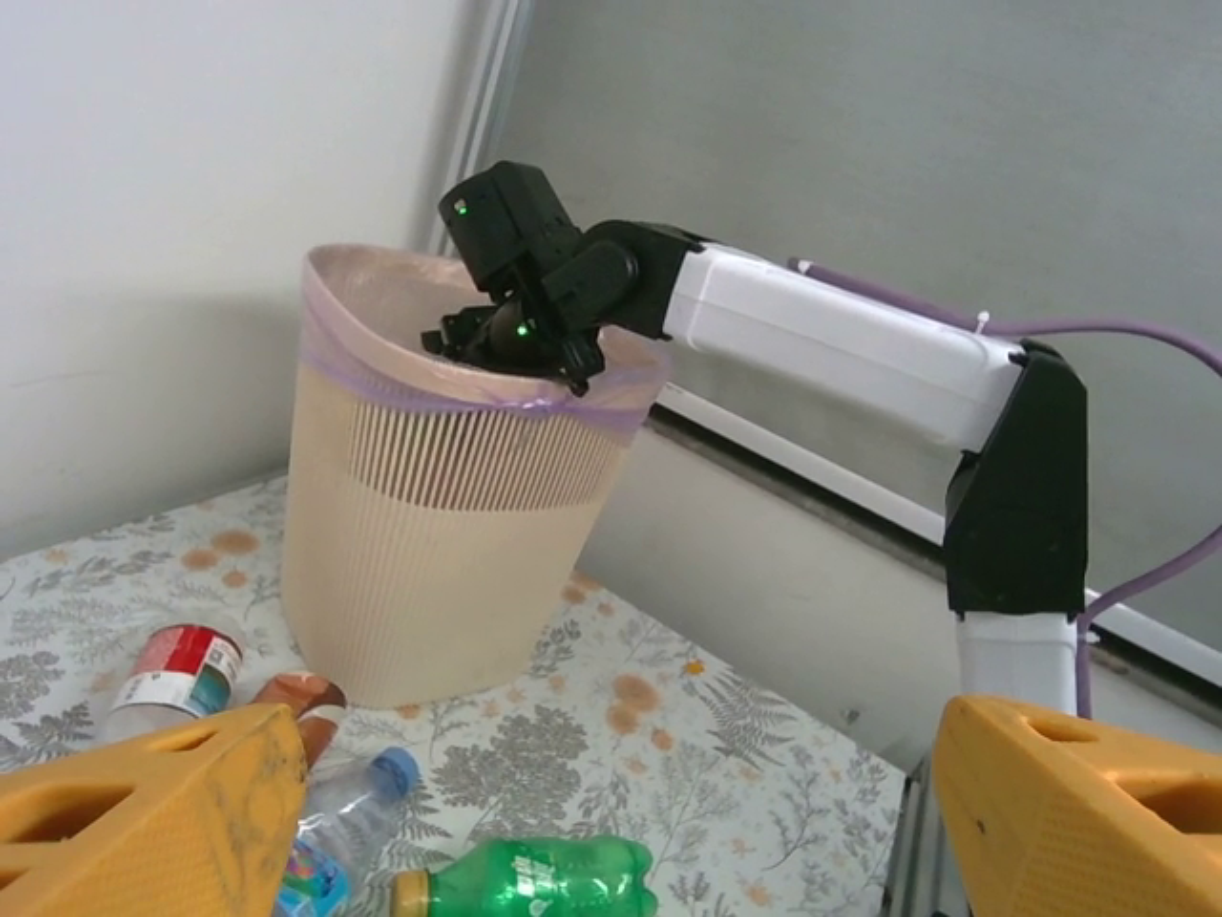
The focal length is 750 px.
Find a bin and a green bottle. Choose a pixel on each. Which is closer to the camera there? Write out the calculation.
Bin: at (430, 537), depth ≈ 50.7 cm
Green bottle: at (531, 881), depth ≈ 43.5 cm
Compare the depths: 43.5 < 50.7
Closer to the camera: green bottle
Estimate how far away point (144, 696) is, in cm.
45.5
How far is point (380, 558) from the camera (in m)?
0.513
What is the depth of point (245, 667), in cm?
57.6
